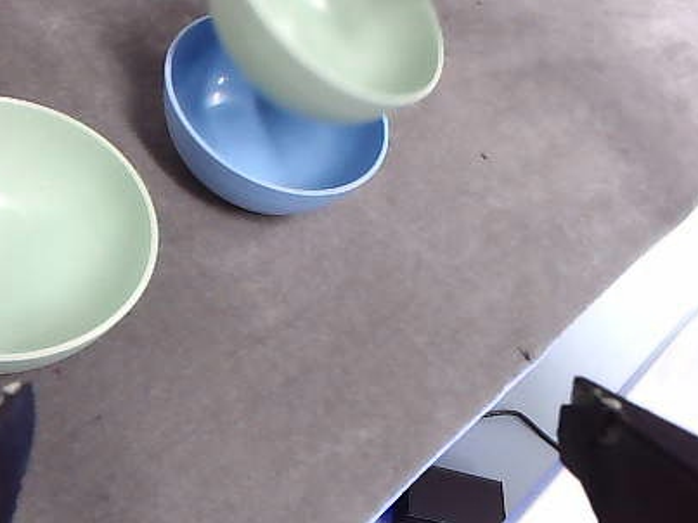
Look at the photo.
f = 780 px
### What's the as-the-crow-flies distance from the table located at [428, 265] to pixel [485, 265]?
4.6 cm

### between pixel [272, 378] and the table located at [428, 265] which is further from camera
The table located at [428, 265]

### Calculate the distance from pixel [697, 205] to pixel [272, 378].
44.5 cm

### How far does pixel [161, 368] lie from the point of view of this shot?
39.4 cm

